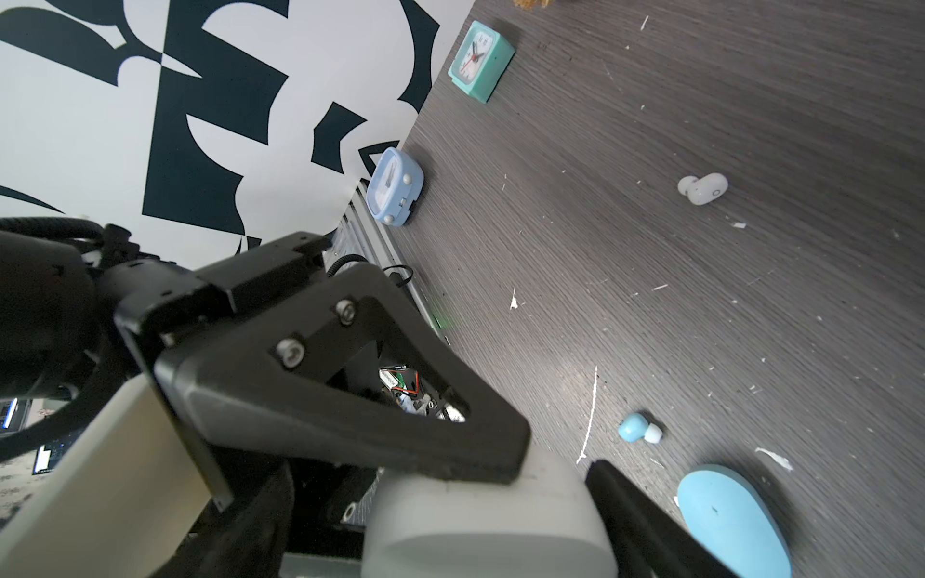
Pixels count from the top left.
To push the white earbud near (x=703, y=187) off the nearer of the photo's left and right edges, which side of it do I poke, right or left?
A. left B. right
A
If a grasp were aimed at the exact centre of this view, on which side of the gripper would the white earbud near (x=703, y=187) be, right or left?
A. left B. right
B
